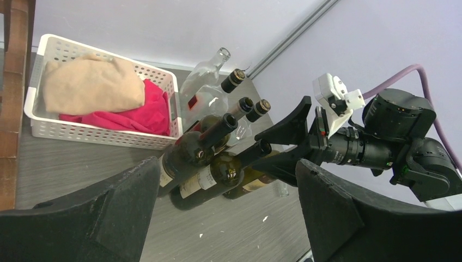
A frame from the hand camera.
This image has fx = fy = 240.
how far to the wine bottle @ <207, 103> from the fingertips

0.386 m

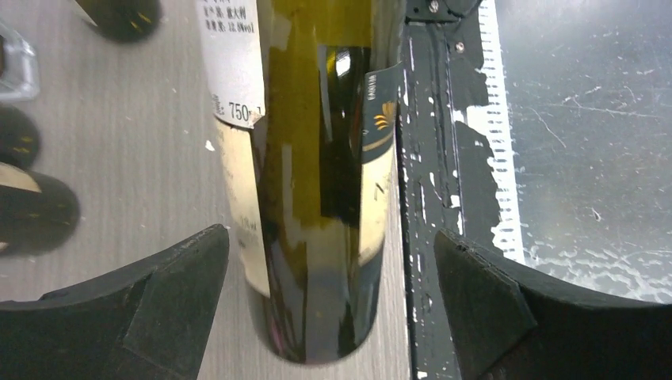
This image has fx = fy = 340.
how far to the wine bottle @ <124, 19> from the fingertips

0.306 m

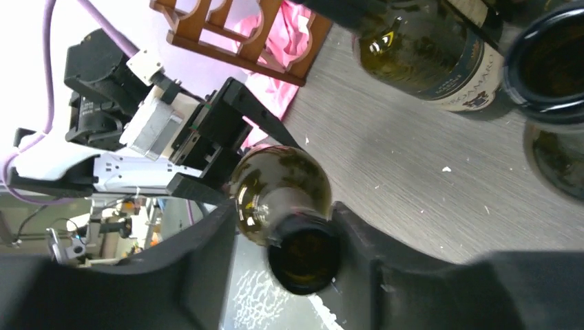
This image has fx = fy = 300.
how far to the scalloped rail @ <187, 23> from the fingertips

0.414 m

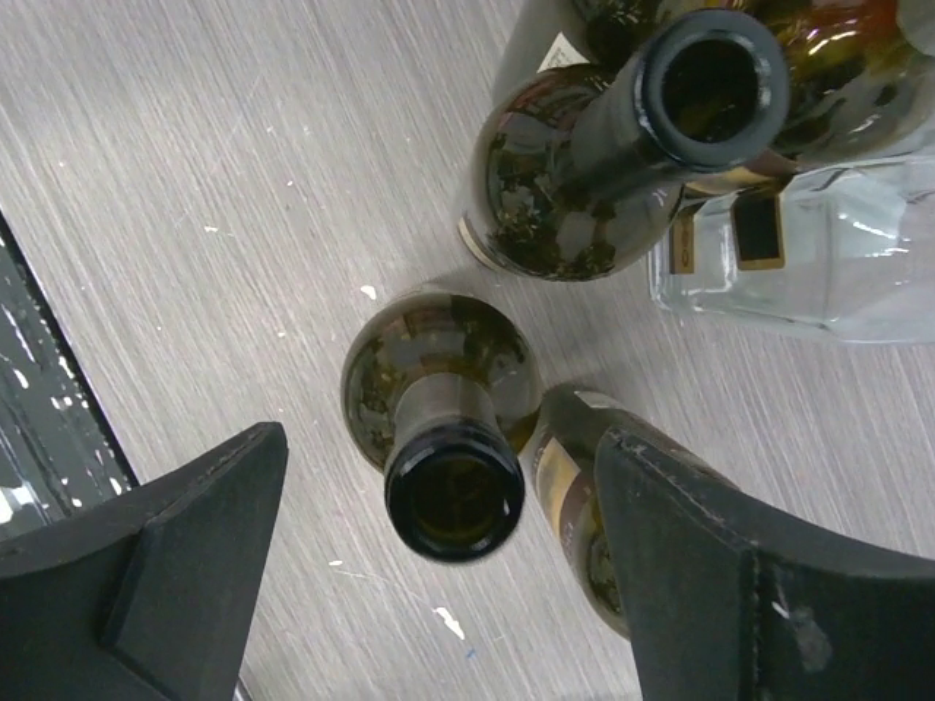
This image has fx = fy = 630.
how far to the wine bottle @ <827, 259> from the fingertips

0.164 m

